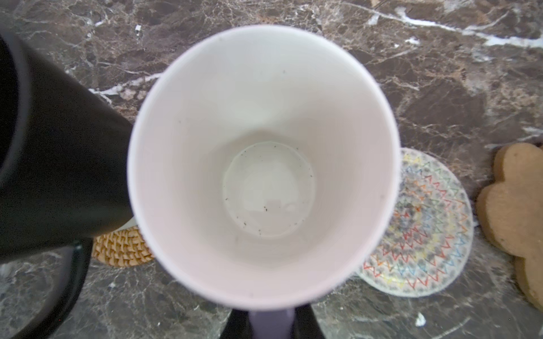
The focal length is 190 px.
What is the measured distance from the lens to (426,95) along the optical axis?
171 mm

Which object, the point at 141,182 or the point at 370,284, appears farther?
the point at 370,284

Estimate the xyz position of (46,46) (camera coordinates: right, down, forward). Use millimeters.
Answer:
(-223, -115, 190)

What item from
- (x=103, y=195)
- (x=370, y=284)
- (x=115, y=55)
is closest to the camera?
(x=103, y=195)

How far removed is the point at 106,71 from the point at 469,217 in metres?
0.335

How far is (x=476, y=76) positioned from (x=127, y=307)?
0.348m

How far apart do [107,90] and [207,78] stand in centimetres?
16.9

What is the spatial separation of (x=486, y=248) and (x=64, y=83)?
275 millimetres

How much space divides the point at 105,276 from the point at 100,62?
18.5 centimetres

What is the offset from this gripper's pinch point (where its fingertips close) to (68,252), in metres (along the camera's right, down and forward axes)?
(-0.111, -0.007, 0.012)

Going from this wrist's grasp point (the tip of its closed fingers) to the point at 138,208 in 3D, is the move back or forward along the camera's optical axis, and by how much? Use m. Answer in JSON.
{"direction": "back", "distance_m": 0.038}

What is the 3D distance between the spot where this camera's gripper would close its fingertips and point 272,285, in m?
0.040

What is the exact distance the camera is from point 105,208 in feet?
0.310

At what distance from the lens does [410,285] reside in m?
0.138

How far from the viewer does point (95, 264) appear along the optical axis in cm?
15.3

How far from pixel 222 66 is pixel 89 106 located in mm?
63

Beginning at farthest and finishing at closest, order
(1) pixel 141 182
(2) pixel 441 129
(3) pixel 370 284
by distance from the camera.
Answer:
(2) pixel 441 129, (3) pixel 370 284, (1) pixel 141 182

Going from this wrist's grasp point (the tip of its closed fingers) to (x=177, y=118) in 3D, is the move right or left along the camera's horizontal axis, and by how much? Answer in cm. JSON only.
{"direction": "left", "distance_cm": 3.5}

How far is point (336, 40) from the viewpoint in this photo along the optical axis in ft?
0.602

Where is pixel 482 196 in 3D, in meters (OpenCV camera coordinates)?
(0.169, 0.020, 0.151)

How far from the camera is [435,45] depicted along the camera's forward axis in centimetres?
18.0

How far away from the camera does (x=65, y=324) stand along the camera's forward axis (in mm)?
146

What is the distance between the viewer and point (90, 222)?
0.298 ft

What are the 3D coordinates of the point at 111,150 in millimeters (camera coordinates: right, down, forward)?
(-75, -8, 91)

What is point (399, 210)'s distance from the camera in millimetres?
148

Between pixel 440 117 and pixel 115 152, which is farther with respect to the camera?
pixel 440 117

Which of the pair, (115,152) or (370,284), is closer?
(115,152)
